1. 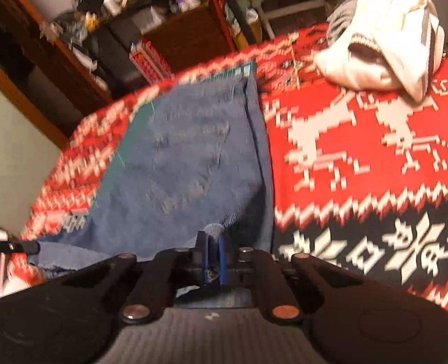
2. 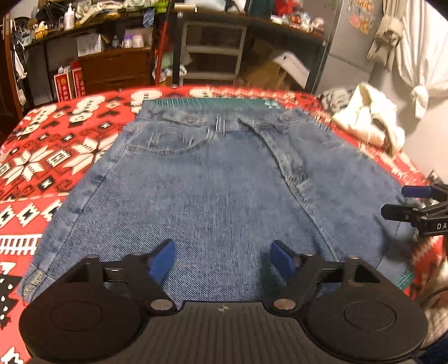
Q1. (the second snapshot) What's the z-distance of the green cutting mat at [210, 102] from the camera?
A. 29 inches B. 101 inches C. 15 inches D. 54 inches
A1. C. 15 inches

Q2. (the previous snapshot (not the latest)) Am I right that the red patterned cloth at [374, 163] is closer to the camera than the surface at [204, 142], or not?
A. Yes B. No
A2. A. Yes

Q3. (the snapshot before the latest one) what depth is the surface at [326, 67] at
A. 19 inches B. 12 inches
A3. B. 12 inches

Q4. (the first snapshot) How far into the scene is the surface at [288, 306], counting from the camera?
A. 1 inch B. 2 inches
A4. B. 2 inches

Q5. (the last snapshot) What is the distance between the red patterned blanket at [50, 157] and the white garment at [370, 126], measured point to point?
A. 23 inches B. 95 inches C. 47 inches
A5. A. 23 inches

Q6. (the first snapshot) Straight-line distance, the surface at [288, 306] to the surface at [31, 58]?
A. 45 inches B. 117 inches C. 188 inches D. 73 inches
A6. B. 117 inches

